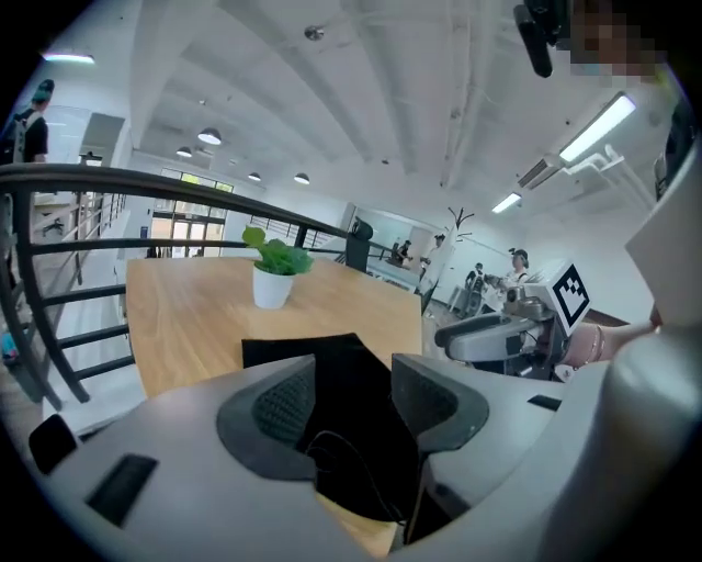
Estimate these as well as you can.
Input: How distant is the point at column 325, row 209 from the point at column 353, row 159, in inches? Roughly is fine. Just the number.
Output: 80
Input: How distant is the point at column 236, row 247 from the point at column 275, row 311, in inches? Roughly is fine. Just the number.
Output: 24
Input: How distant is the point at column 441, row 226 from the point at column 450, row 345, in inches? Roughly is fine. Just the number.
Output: 214
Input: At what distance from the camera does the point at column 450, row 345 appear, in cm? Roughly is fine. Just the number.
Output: 16
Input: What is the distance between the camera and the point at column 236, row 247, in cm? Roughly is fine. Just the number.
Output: 77
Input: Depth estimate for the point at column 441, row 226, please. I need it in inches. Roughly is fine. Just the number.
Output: 183
